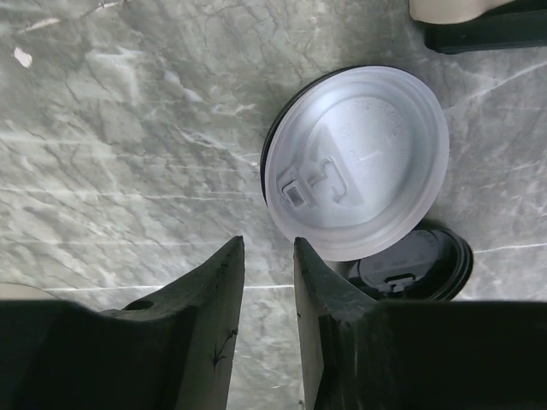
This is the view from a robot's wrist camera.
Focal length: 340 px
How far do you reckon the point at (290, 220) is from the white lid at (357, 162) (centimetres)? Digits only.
4.7
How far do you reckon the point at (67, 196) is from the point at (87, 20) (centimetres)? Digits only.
8.7
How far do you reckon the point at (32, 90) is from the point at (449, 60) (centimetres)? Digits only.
18.6
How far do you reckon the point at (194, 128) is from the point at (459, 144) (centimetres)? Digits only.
14.5
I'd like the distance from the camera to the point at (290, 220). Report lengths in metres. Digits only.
0.183
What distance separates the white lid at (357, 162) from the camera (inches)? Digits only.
6.9
